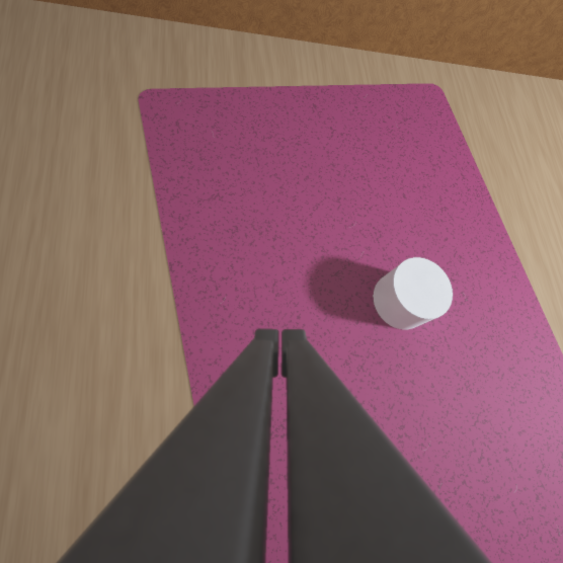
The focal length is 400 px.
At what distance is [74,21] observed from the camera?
0.977 ft

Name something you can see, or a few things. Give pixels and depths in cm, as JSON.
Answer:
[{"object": "cap", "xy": [412, 294], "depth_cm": 24.9}]

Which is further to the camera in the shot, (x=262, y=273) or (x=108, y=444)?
(x=262, y=273)

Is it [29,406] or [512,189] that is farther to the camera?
[512,189]

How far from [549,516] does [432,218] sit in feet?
0.698

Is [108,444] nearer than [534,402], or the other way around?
[108,444]

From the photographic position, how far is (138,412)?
0.218m

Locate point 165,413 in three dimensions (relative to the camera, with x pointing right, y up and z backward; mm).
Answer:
(-64, -73, -221)

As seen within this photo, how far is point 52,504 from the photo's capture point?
19.6cm

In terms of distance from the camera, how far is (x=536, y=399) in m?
0.277

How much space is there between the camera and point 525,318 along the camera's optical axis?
0.299 m

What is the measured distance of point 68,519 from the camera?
195 mm

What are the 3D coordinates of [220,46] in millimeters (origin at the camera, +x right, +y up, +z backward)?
(-49, 190, -322)

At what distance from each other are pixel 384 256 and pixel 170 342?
0.523 ft

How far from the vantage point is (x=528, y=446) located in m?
0.264

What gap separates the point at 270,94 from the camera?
31.7 cm

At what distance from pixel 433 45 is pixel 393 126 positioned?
0.470 metres

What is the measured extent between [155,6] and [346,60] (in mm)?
392
